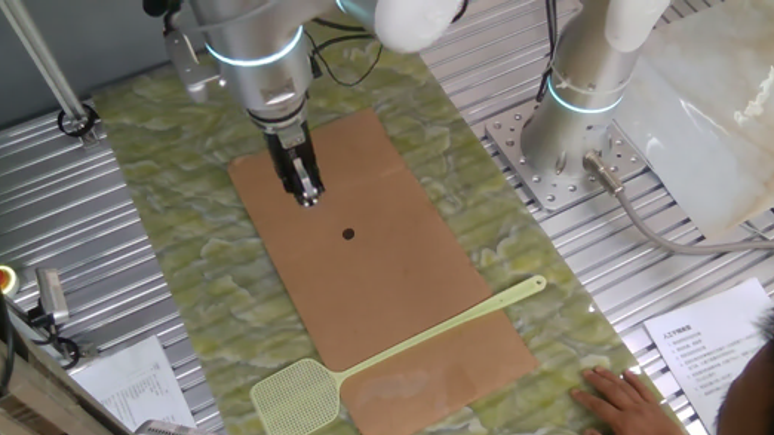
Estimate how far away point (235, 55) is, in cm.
67.2
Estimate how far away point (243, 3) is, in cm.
61.6
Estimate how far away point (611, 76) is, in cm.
102.1
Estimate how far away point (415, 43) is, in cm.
64.5
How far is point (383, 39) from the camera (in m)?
0.637
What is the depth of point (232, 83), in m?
0.718
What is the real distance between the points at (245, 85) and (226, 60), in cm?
3.1
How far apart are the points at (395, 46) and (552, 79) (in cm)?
51.8
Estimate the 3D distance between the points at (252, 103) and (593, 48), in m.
0.513
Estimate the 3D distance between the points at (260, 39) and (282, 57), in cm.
3.8
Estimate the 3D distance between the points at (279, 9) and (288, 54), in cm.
5.8
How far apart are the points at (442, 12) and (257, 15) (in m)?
0.172
